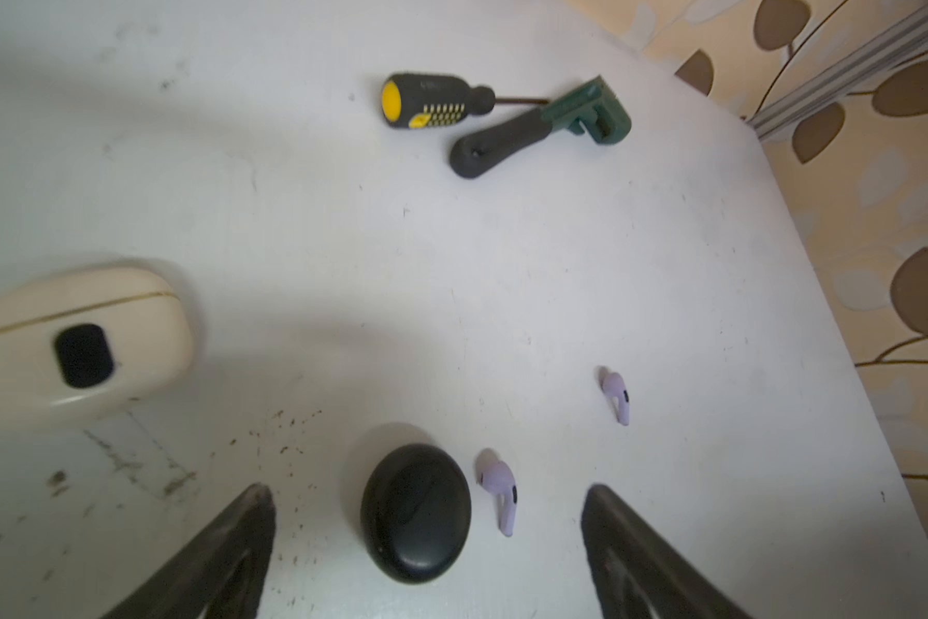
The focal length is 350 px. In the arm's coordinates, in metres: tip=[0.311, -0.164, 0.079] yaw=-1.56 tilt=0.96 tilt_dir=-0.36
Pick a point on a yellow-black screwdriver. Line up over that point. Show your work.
Yellow-black screwdriver: pixel (425, 99)
Spot straight below the gripper: (361, 494)
Offset right in the picture ≈ 0.018 m
Offset up in the picture ≈ 0.198 m
Picture right, in the arm's axes = (cos(yaw), sin(yaw)) = (cos(-1.56), sin(-1.56)) = (0.011, -1.000)
Picture up, in the arm's axes = (-sin(yaw), cos(yaw)) = (1.000, 0.011)
Move = offset right · picture right + offset up · picture up = 0.018 · (0.011, -1.000) + 0.198 · (1.000, 0.011) = (0.198, -0.016) m
New position = tip + move = (0.311, -0.164) + (0.198, -0.016) = (0.509, -0.180) m
Length of the move = √(0.198² + (-0.016)²) = 0.199 m
Already lined up (within 0.02 m)? 0.199 ≥ 0.02, so no
